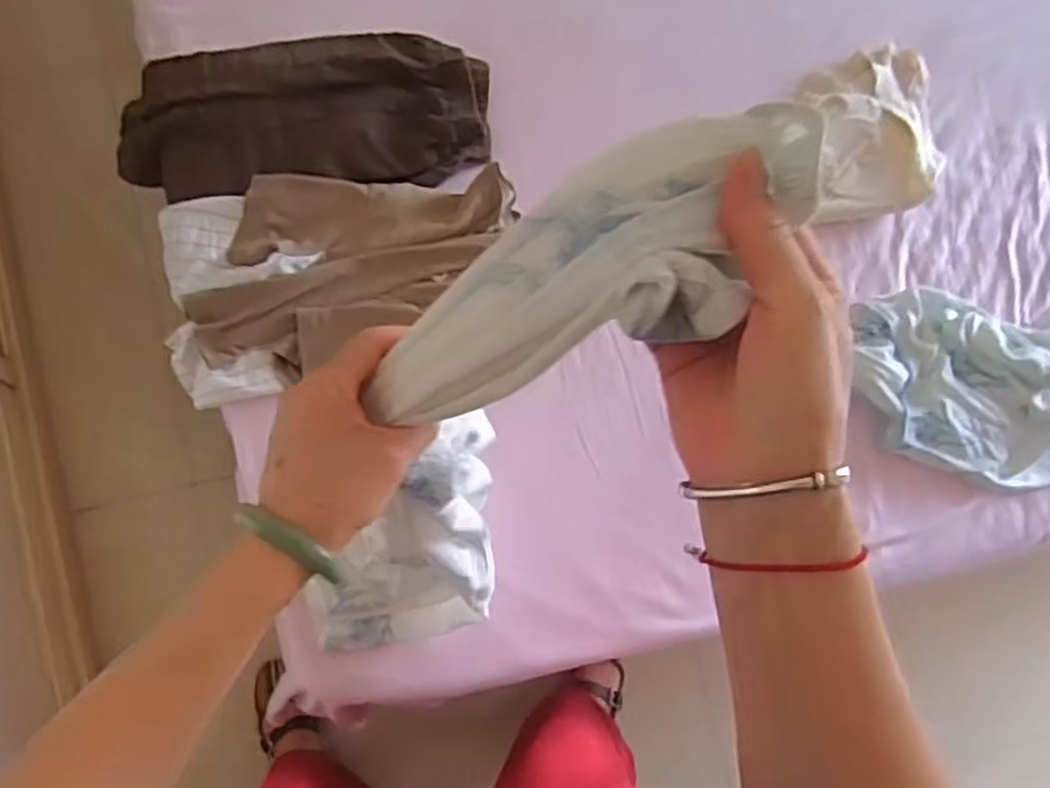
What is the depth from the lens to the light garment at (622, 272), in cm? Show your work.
Edges: (369, 413), (820, 119)
True span across the line of sight ~ 22.8 cm
Span in the image = sqrt((820 - 369)**2 + (413 - 119)**2) = 538 px
Focal length ~ 750 px
Distance = focal length * true span / span in the image = 750 * 22.8 / 538 = 31.8 cm
